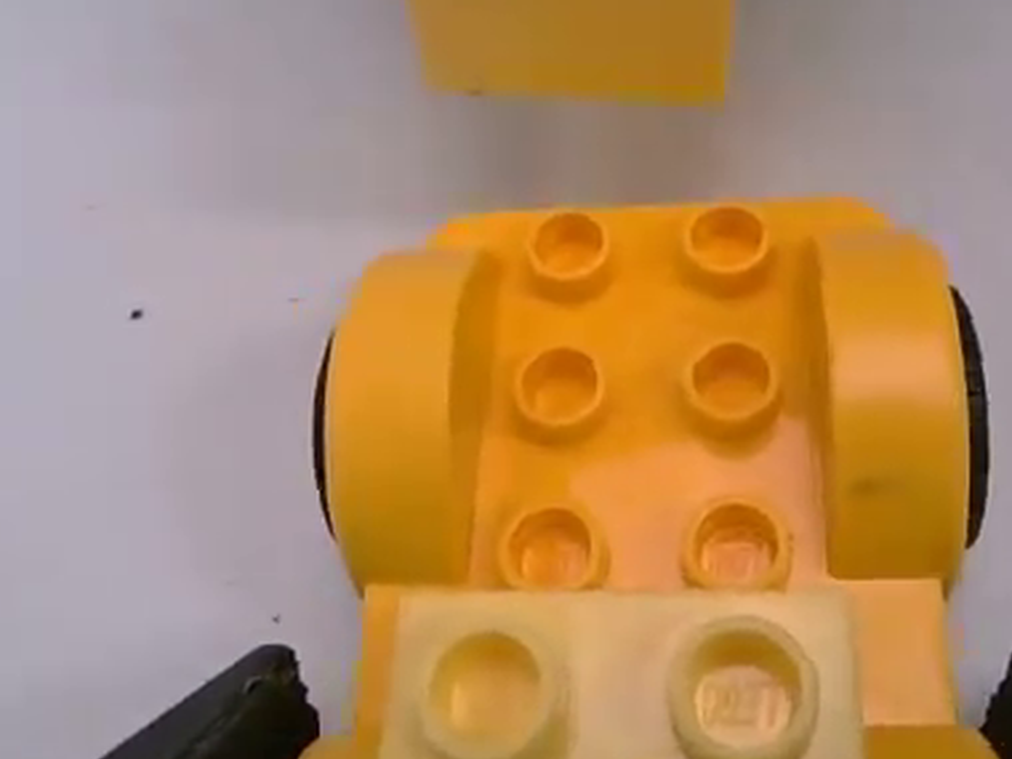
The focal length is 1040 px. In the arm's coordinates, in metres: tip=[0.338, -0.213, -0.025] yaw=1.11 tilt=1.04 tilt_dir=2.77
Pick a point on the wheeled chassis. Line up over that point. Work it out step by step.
Wheeled chassis: at (648, 320)
Going straight down, the gripper lands at: (646, 707)
Offset right in the picture ≈ 0.003 m
Offset up in the picture ≈ 0.035 m
Picture right, in the arm's axes = (cos(yaw), sin(yaw)) = (cos(1.11), sin(1.11)) = (0.445, 0.896)
Picture up, in the arm's axes = (-sin(yaw), cos(yaw)) = (-0.896, 0.445)
Move = offset right × picture right + offset up × picture up = 0.003 × (0.445, 0.896) + 0.035 × (-0.896, 0.445) = (-0.030, 0.018) m
Target = tip + move = (0.338, -0.213) + (-0.030, 0.018) = (0.308, -0.195) m
Distance to move = √((-0.030)² + 0.018²) = 0.035 m
Lined up before moving (within 0.02 m)? 0.035 ≥ 0.02, so no
